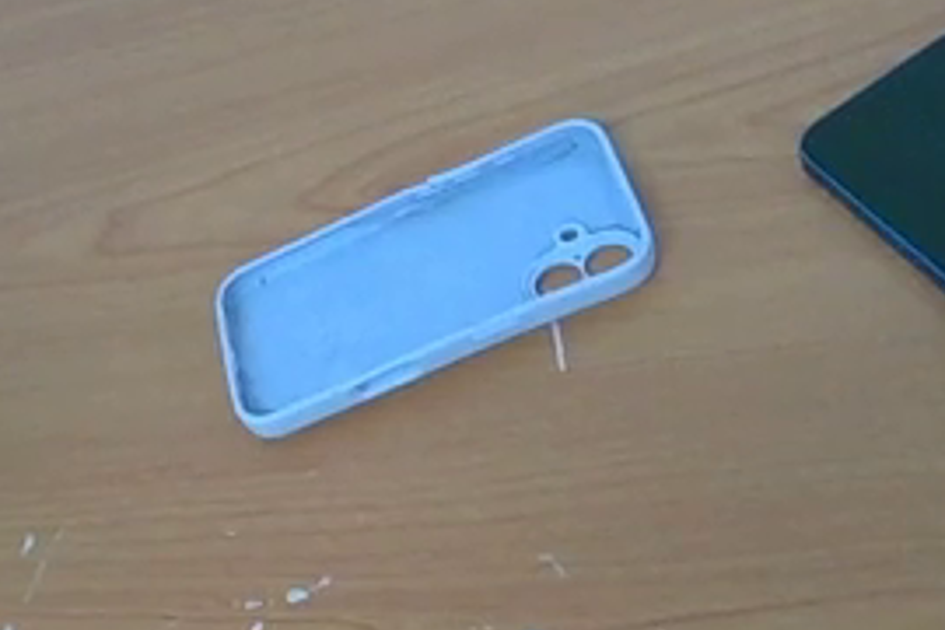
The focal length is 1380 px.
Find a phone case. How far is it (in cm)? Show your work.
Pixel: (526, 236)
Endpoints: (226, 360), (633, 190)
Apparent span = sqrt((633 - 226)^2 + (360 - 190)^2) = 441 px
Actual span ≈ 15.4 cm
Depth = focal length * actual span / apparent span = 1380 * 15.4 / 441 = 48.2 cm
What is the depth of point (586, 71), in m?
0.50
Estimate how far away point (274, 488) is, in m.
0.47
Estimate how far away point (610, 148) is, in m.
0.47
